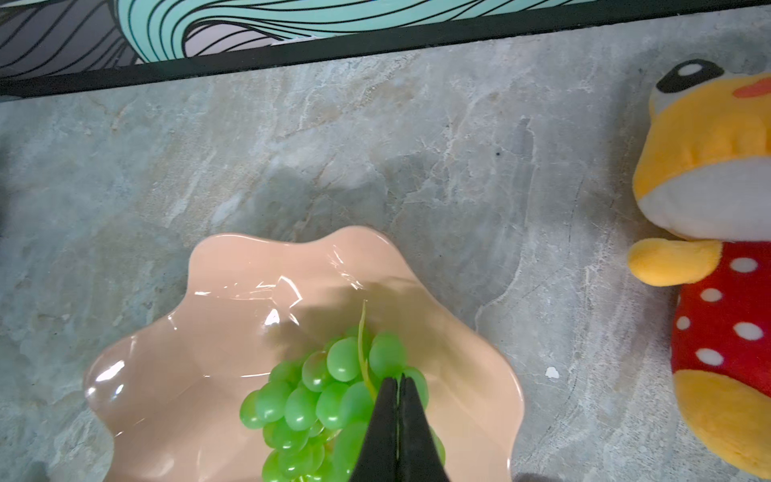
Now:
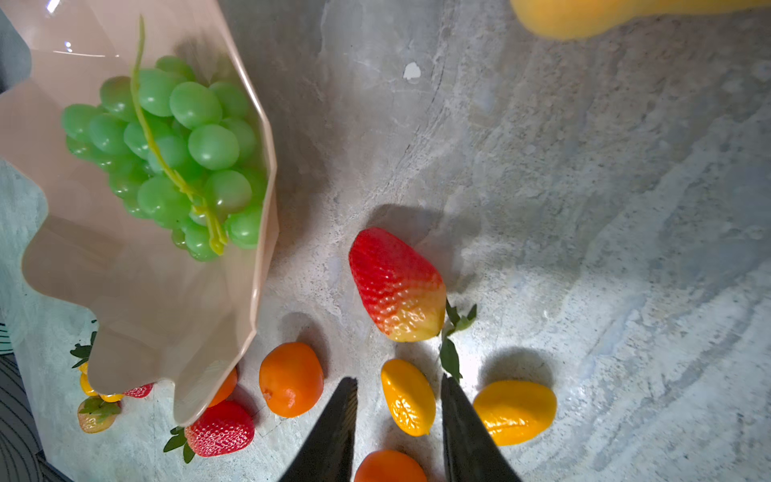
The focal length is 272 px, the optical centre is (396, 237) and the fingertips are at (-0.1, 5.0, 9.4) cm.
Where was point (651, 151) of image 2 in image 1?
[717, 465]
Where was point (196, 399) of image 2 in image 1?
out of view
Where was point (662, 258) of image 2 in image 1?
out of view
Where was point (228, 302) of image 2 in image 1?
out of view
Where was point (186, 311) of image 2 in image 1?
out of view
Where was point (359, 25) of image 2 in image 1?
[509, 329]
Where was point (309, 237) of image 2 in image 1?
out of view
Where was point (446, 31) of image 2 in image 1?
[577, 354]
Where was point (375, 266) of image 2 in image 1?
out of view
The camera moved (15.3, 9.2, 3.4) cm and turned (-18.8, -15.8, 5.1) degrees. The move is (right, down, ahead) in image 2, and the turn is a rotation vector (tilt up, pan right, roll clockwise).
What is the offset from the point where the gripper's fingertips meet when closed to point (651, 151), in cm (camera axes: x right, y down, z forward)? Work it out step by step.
Match in image 1: (717, 465)
Lens distortion: small
Without the rotation = (717, 465) rotated by (18.8, 15.8, -5.1) degrees = (883, 371)
Shift in x = 883 − 651 = 232 px
Pixels from centre = 883 − 396 = 487 px
Depth = (focal length × move right − pixels from centre × move ahead) / shift = (272 × 15.3 − 487 × 3.4) / 232 = (4161.6 − 1655.8) / 232 = 2505.8 / 232 = 10.8 cm
Right of the camera ≈ 10.2 cm
Down from the camera ≈ -3.2 cm
Offset = (right, down, depth) − fingertips = (10.2, -3.2, 10.8) − (-0.1, 5.0, 9.4) = (10.3, -8.2, 1.4) cm
Between the fingers? no
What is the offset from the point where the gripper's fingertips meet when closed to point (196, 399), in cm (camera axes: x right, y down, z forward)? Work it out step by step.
Match in image 1: out of view, so can't triangulate
Estimated depth ≈ 13.7 cm
Right of the camera ≈ -10.1 cm
Down from the camera ≈ 7.7 cm
Offset = (right, down, depth) − fingertips = (-10.1, 7.7, 13.7) − (-0.1, 5.0, 9.4) = (-10.0, 2.7, 4.3) cm
Between the fingers? no
